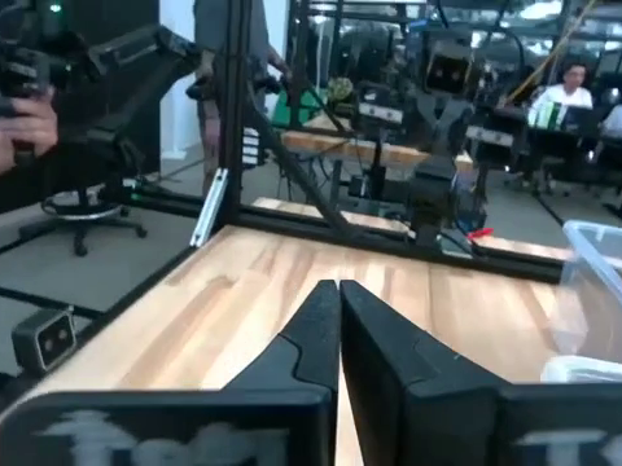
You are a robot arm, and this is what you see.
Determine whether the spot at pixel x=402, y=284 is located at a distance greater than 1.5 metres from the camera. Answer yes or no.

no

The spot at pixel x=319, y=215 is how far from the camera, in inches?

33.1 inches

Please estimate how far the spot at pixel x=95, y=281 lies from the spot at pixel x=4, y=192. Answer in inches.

41.0 inches

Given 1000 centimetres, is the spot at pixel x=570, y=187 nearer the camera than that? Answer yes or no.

yes

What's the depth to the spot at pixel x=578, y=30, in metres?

3.951 metres

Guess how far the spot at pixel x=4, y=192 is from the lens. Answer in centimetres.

255.7 centimetres

